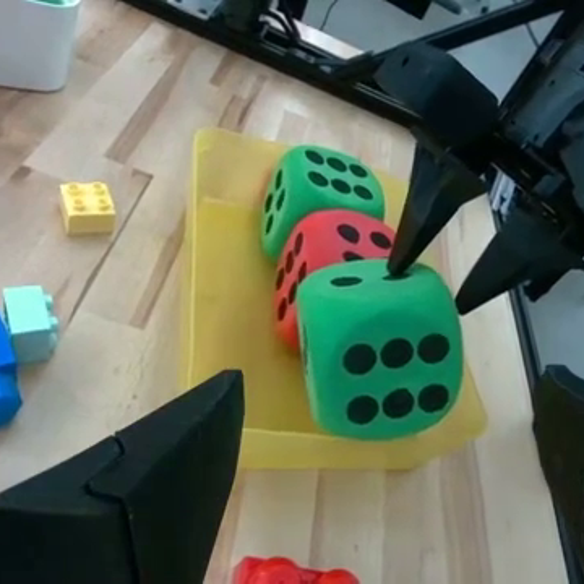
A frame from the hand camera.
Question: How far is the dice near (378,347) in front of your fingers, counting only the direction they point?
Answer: Still 5.8 inches.

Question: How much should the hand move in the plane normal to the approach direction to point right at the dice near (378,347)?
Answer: You'd move 0.4 inches right and 2.4 inches down.

